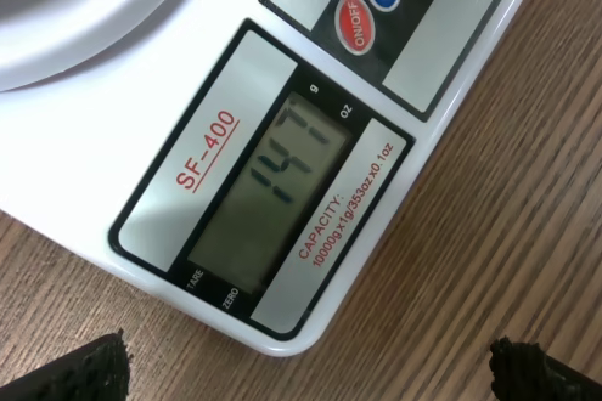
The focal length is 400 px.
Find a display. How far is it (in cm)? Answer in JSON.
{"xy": [288, 165], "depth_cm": 10.5}
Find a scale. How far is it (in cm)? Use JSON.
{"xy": [213, 159], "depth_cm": 10.1}
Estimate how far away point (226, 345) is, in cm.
12.3
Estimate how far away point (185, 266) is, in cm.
10.1
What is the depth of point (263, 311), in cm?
10.6
